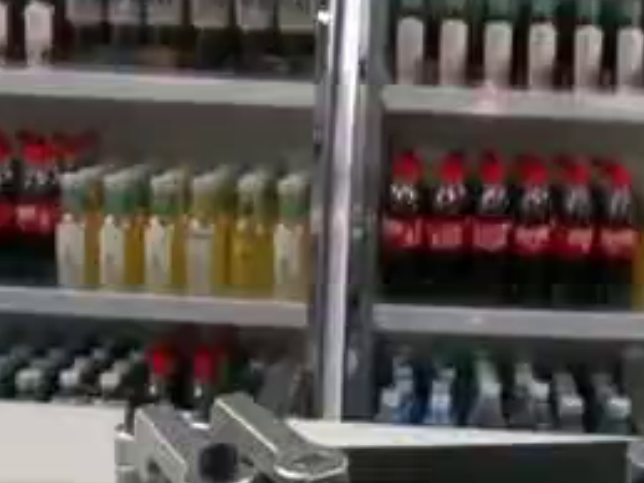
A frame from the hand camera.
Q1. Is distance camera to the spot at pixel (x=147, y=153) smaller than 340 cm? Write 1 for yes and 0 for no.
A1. 1

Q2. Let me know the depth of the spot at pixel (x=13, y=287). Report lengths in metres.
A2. 1.427 m.

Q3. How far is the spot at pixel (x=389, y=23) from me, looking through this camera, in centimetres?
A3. 137.4 cm.

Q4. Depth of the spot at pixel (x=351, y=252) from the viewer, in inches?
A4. 50.4 in.

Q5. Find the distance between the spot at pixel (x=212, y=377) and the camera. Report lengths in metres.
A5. 1.434 m.

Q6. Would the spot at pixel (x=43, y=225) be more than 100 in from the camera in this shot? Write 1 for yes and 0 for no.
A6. 0

